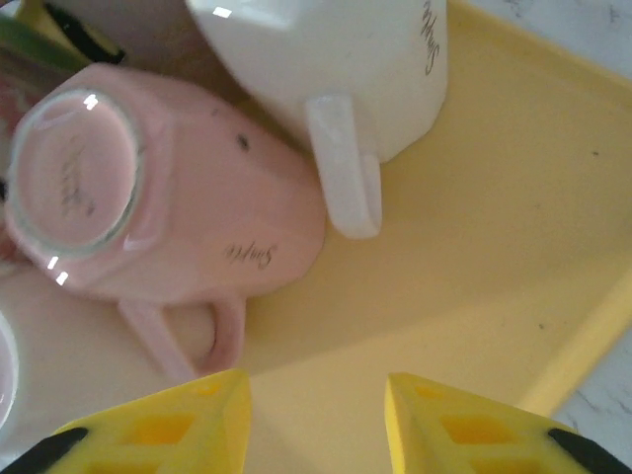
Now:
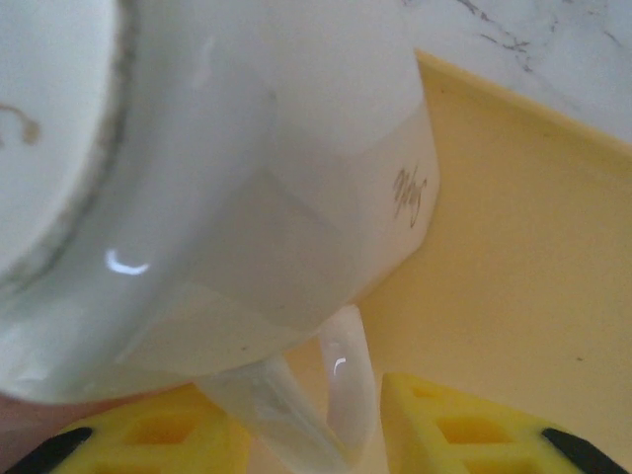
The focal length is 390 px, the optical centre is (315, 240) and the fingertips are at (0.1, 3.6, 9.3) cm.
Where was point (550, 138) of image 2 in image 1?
[529, 56]
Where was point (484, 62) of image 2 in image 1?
[489, 9]
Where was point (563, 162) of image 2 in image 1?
[536, 72]
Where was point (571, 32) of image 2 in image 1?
out of view
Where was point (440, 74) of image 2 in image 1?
[459, 9]
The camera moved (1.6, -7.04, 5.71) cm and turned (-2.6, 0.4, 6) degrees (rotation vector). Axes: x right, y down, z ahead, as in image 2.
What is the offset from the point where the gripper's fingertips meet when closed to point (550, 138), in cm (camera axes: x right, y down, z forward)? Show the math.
Same point in image 1: (529, 56)
Lens distortion: small
Without the rotation = (529, 56) rotated by (2.6, -0.4, -6) degrees = (509, 13)
Disparity in y = 13 - 138 = -125 px
Pixels from centre = 13 - 240 = -227 px
Depth = (focal length * move down - pixels from centre * move ahead) / disparity = (390 * (-7.04) - (-227) * 5.71) / (-125) = (-2745.6 - (-1296.17)) / (-125) = -1449.43 / (-125) = 11.6 cm
Right of the camera = (x - centre x) * depth / focal length = (550 - 315) * 11.6 / 390 = 7.0 cm
Down from the camera = (y - centre y) * depth / focal length = (138 - 240) * 11.6 / 390 = -3.0 cm
Offset = (right, down, depth) - fingertips = (7.0, -3.0, 11.6) - (0.1, 3.6, 9.3) = (6.9, -6.6, 2.3) cm
Would the fingertips close on that exact spot? no
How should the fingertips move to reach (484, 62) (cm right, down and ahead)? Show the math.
Same point in image 1: (489, 9)
Lens distortion: small
Without the rotation = (489, 9) rotated by (2.6, -0.4, -6) degrees = (464, -32)
Disparity in y = -32 - 62 = -94 px
Pixels from centre = -32 - 240 = -272 px
Depth = (focal length * move down - pixels from centre * move ahead) / disparity = (390 * (-7.04) - (-272) * 5.71) / (-94) = (-2745.6 - (-1553.12)) / (-94) = -1192.48 / (-94) = 12.7 cm
Right of the camera = (x - centre x) * depth / focal length = (484 - 315) * 12.7 / 390 = 5.5 cm
Down from the camera = (y - centre y) * depth / focal length = (62 - 240) * 12.7 / 390 = -5.8 cm
Offset = (right, down, depth) - fingertips = (5.5, -5.8, 12.7) - (0.1, 3.6, 9.3) = (5.4, -9.4, 3.4) cm
Would the fingertips close on that exact spot? no
